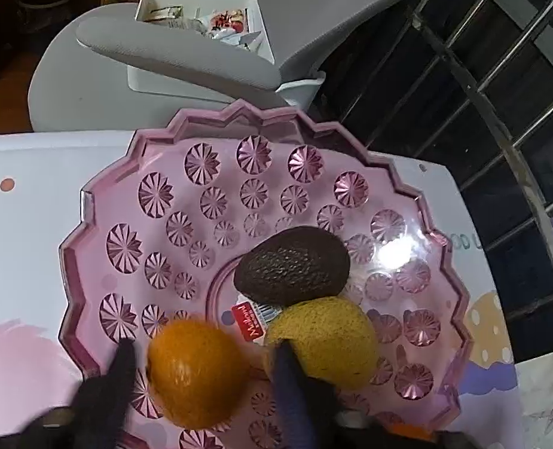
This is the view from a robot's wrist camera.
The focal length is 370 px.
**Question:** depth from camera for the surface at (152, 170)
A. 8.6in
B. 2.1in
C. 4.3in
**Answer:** A

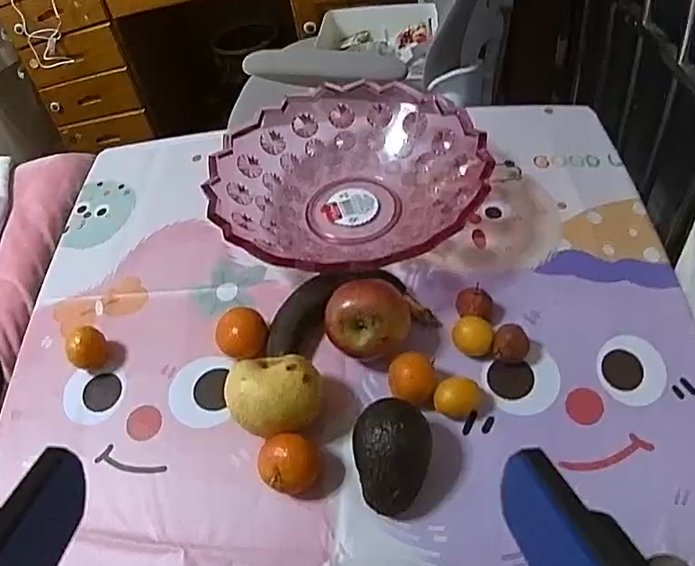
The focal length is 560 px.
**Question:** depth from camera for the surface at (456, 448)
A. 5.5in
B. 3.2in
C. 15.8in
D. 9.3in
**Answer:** C

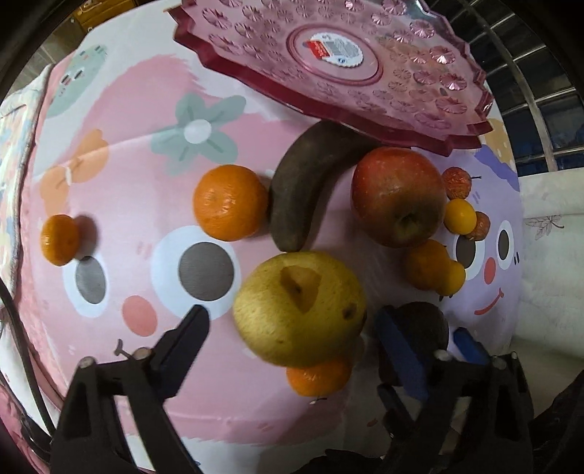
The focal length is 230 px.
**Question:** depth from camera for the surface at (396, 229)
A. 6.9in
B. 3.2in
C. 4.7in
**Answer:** C

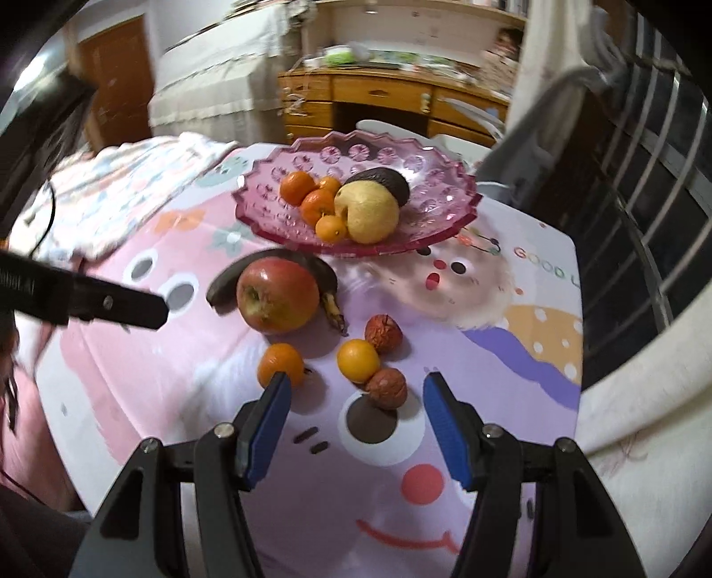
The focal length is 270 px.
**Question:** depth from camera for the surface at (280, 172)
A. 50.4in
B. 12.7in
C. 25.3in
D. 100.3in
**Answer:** B

